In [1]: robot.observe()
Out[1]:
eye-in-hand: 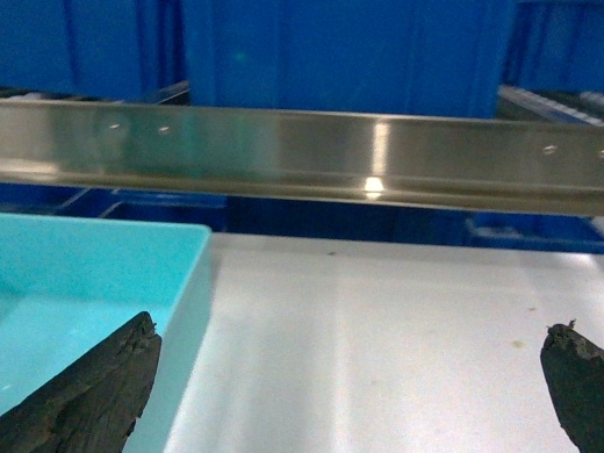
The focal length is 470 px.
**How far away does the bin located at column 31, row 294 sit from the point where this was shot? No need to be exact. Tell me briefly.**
50 cm.

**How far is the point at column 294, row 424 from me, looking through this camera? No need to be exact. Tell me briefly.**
37 cm.

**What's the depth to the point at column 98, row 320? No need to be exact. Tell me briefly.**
About 47 cm from the camera.

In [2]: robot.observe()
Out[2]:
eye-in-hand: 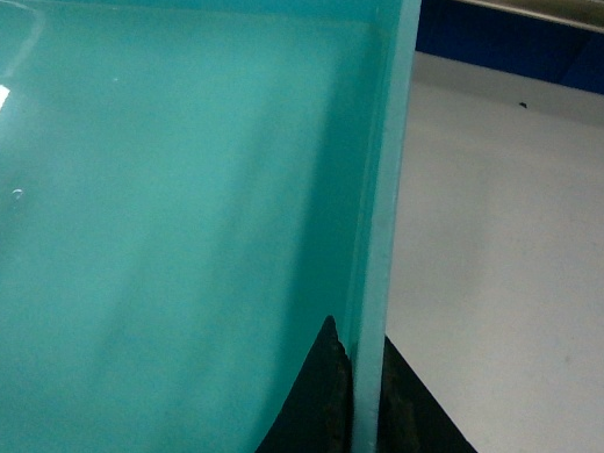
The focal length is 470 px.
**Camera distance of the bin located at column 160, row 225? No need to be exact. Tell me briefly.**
Its depth is about 19 cm.

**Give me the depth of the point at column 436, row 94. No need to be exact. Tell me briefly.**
Maybe 35 cm.

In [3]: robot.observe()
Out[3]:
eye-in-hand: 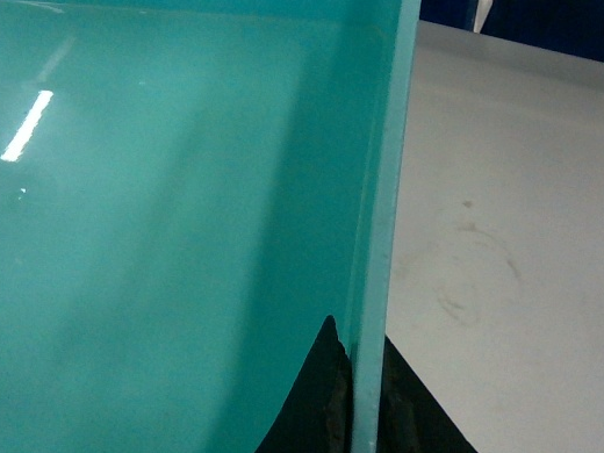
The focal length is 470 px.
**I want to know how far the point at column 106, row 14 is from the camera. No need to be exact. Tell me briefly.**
Around 23 cm.

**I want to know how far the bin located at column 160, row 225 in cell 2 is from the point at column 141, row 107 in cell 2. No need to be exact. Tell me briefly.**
Close to 6 cm.

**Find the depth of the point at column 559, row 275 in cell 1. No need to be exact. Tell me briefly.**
Somewhere near 55 cm.

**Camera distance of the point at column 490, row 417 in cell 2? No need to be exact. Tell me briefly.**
About 25 cm.

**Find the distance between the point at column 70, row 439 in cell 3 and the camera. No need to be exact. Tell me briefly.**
It's 17 cm away.

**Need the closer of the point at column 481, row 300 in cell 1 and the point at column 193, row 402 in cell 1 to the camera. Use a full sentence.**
The point at column 193, row 402 in cell 1 is in front.

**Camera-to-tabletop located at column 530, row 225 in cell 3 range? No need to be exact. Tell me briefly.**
About 31 cm from the camera.

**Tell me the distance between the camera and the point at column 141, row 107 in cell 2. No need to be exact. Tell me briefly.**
Approximately 21 cm.

